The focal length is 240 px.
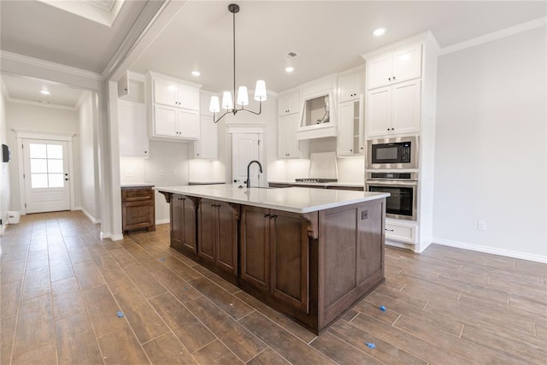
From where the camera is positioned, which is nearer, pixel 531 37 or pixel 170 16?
pixel 170 16

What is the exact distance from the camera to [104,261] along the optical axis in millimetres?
3076

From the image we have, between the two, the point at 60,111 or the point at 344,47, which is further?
the point at 60,111

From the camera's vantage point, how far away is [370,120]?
145 inches

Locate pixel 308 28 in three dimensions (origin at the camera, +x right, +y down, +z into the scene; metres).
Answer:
(0.44, -1.93, 3.02)

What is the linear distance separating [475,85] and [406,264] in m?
2.66

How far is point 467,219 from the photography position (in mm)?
3469

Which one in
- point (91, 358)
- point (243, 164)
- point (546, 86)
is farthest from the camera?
point (243, 164)

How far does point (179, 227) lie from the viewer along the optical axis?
3406mm

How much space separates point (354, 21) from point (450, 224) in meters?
3.15

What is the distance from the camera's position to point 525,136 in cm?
303

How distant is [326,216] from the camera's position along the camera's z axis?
1.73m

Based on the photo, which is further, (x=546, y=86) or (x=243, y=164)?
(x=243, y=164)

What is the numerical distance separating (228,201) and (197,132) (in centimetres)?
347

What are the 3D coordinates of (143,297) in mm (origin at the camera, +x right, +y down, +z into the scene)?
(-1182, 1046, 2184)

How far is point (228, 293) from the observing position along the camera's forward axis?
7.42 feet

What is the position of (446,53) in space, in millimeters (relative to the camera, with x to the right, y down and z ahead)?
(2543, -1896, 3537)

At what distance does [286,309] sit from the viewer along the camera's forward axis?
1.89 metres

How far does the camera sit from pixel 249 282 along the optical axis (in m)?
2.23

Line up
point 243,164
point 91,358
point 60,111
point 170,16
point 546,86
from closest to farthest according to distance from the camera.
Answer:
point 91,358, point 170,16, point 546,86, point 243,164, point 60,111

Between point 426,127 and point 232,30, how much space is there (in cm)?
288

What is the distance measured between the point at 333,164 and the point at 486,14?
2.93 meters

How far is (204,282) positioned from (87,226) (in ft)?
13.0
